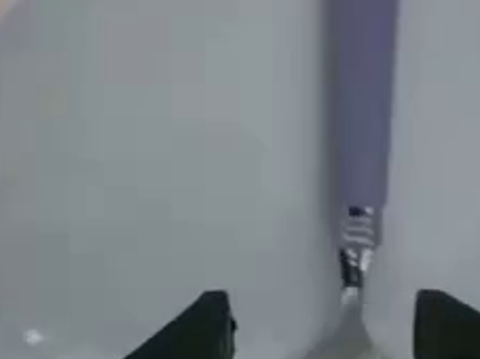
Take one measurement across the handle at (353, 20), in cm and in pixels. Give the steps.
Real size ≈ 1.6 cm
Edge pixels: (328, 20), (396, 20)
Apparent size = 396 − 328 = 68 px
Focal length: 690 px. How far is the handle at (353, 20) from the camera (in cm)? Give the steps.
Depth = focal length × real size ÷ apparent size = 690 × 1.6 ÷ 68 = 16.2 cm
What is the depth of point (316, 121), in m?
0.164
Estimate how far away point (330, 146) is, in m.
0.165
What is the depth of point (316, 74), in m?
0.164
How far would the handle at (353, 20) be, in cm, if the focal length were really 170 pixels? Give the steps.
Depth = focal length × real size ÷ apparent size = 170 × 1.6 ÷ 68 = 4.0 cm
